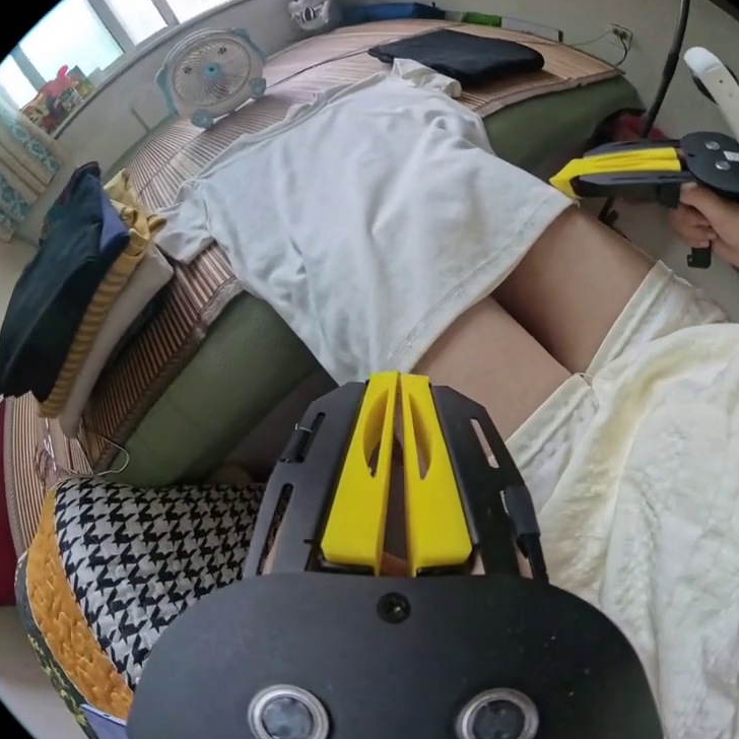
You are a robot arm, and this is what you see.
The camera sees the spot at x=298, y=383 at a depth of 51 centimetres.
Depth comparison of the spot at x=177, y=213 and the spot at x=422, y=243: the farther is the spot at x=177, y=213.
The range from the camera to the spot at x=330, y=161 is 47 centimetres.
Between the spot at x=260, y=328 and the spot at x=606, y=240, the one more in the foreground is the spot at x=606, y=240.
From where the picture was taken, the spot at x=600, y=276 is about 24 centimetres away.
Straight-line distance, the spot at x=330, y=161 to the spot at x=600, y=276: 50 centimetres.
